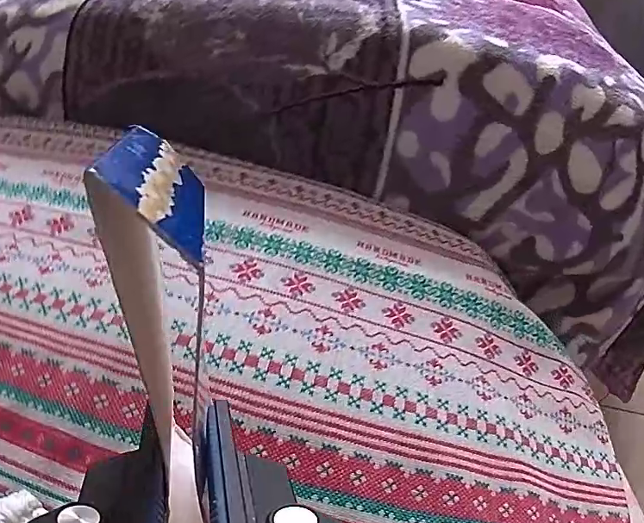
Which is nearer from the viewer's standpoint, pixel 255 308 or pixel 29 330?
pixel 29 330

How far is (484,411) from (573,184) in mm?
208

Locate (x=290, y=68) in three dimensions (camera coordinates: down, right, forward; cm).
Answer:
(-13.9, -1.8, 36.8)

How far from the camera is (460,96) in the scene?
14.53 inches

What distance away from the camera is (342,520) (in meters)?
0.201

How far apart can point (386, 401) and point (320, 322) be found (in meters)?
0.053

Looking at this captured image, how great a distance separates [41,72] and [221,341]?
0.973 feet

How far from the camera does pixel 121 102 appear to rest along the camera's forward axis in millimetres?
379

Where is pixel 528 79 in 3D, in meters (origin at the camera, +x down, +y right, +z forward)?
(-0.135, 0.162, 0.367)

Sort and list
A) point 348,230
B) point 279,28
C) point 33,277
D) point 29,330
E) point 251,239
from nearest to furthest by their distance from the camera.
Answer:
point 29,330 → point 33,277 → point 251,239 → point 348,230 → point 279,28

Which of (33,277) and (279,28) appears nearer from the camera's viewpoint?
(33,277)

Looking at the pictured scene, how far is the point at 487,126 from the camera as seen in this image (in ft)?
1.216

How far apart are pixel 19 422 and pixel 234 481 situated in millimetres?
164

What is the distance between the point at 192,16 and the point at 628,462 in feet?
2.189

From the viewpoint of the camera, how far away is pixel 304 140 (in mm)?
382

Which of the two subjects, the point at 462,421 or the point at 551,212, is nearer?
the point at 462,421

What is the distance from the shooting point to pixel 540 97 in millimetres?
367

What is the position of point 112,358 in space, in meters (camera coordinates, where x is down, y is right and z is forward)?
(0.044, -0.095, 0.226)

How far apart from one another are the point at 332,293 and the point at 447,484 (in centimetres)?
11.7

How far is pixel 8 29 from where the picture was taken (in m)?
0.367

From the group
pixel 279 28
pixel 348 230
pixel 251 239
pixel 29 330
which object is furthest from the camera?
pixel 279 28

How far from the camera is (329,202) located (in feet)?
1.148

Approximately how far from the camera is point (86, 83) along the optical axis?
0.377 meters
